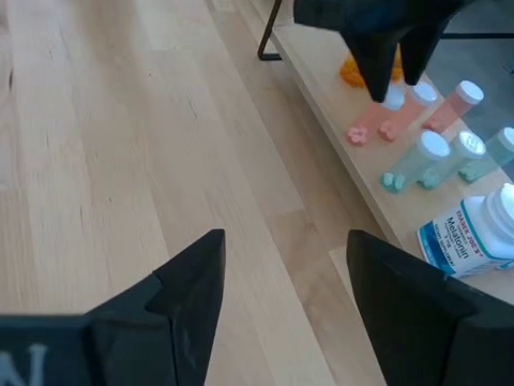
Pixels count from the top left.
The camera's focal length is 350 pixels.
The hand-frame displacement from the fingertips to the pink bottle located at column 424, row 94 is 0.149 m right, 0.028 m up and 0.235 m forward.
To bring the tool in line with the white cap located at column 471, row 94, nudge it right.
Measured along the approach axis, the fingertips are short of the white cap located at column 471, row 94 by 0.262 m.
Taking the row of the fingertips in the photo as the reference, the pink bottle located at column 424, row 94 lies above it.
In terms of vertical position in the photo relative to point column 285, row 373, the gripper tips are further up.
